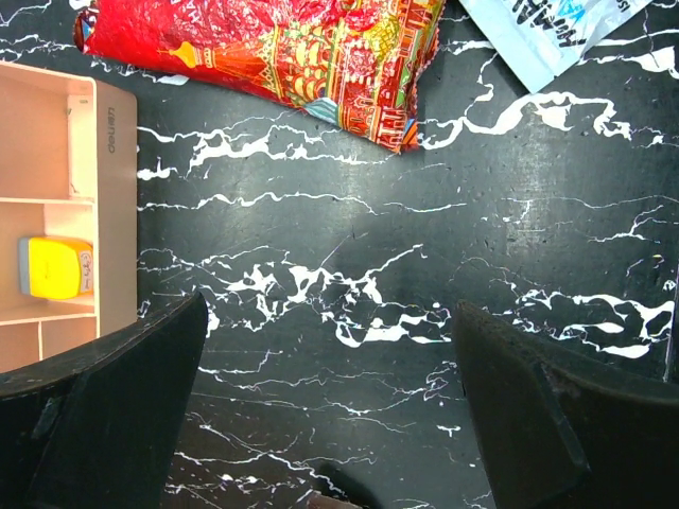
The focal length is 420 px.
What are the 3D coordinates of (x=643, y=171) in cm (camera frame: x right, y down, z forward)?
(19.1, -5.3, 25.1)

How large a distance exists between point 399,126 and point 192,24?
141 millimetres

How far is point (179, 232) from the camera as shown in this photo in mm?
320

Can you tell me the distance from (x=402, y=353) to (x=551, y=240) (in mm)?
125

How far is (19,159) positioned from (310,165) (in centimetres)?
20.4

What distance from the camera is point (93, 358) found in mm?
88

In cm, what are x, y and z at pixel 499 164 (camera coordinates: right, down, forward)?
(10.8, -6.0, 26.8)

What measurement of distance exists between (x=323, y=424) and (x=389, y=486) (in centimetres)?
6.8

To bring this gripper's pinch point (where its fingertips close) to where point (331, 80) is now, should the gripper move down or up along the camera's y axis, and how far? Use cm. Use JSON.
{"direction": "up", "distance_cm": 12.4}

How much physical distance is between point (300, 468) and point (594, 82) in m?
0.337

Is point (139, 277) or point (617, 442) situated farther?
point (139, 277)

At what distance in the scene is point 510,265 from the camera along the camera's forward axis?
274 mm

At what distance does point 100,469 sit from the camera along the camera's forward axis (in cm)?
8.3

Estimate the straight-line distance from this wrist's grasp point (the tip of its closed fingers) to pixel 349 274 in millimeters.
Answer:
148

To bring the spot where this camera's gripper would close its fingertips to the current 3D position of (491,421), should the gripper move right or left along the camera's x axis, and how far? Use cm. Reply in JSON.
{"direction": "right", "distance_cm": 4.5}

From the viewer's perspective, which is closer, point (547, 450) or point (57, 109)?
point (547, 450)

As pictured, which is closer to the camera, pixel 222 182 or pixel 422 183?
pixel 422 183

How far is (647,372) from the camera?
26.6 cm

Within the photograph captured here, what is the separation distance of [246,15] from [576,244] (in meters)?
0.247

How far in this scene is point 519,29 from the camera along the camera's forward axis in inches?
9.69

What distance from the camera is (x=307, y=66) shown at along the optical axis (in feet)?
0.800

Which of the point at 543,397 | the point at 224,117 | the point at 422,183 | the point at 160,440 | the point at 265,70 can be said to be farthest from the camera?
the point at 224,117

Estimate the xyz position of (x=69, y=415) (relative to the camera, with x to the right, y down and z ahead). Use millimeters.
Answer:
(-47, 28, 73)

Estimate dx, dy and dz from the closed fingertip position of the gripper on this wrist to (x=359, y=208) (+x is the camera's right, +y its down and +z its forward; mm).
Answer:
(21, -53, 140)

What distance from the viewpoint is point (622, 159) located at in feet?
0.830

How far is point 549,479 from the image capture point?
0.082 metres

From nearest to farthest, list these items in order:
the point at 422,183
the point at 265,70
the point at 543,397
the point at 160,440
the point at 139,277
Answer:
the point at 543,397
the point at 160,440
the point at 265,70
the point at 422,183
the point at 139,277
